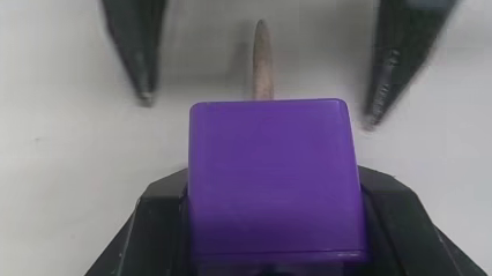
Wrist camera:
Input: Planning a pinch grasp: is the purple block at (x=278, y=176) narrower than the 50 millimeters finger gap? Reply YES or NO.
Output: YES
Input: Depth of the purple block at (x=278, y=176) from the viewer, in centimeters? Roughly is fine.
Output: 7
